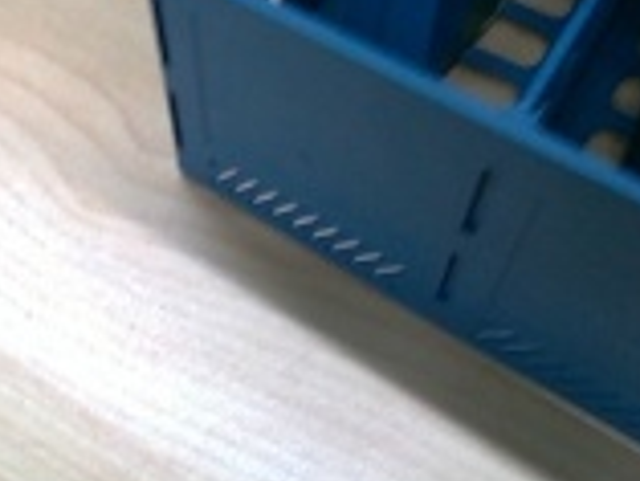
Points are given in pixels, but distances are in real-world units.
distance from the point at (430,430) to the point at (454,156) is roughly three inches
The real-world distance between the point at (254,136) and the point at (197,67) is approximately one inch.
Relative to the camera, the point at (99,95) sits at a depth of eleven inches.
